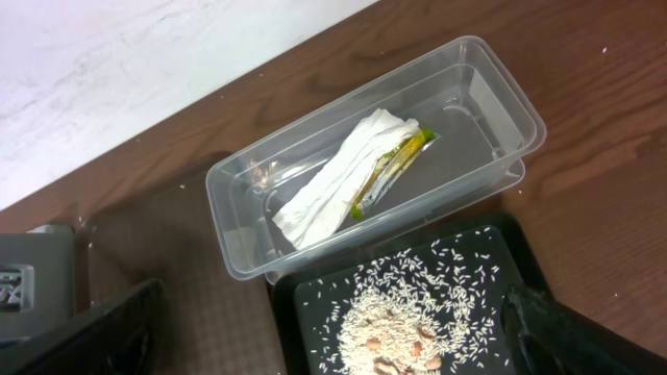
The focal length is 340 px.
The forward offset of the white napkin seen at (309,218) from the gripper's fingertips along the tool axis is 29 centimeters.
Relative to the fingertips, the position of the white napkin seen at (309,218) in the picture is higher.
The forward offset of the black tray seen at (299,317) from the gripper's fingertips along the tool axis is 23 centimeters.
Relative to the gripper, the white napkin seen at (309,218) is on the left.
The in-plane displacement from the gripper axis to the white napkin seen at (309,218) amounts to 3 centimeters left and 13 centimeters down.
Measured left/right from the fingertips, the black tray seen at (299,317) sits 4 centimeters left.
